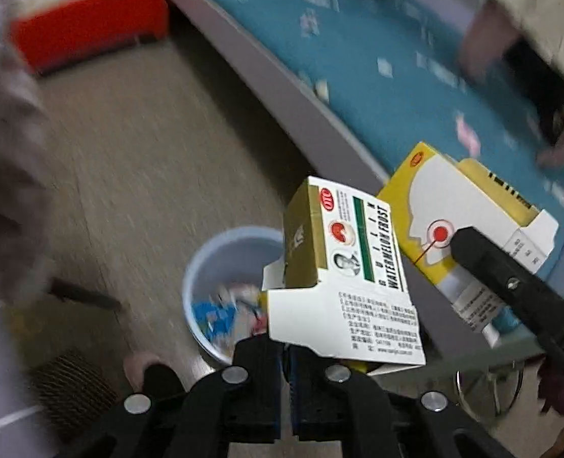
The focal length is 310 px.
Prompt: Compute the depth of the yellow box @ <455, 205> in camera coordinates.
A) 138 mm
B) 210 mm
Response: A) 138 mm

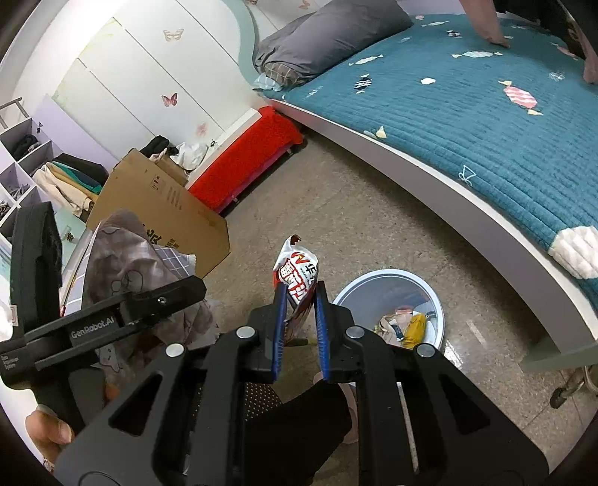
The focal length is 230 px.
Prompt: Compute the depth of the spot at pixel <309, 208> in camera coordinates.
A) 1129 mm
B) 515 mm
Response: A) 1129 mm

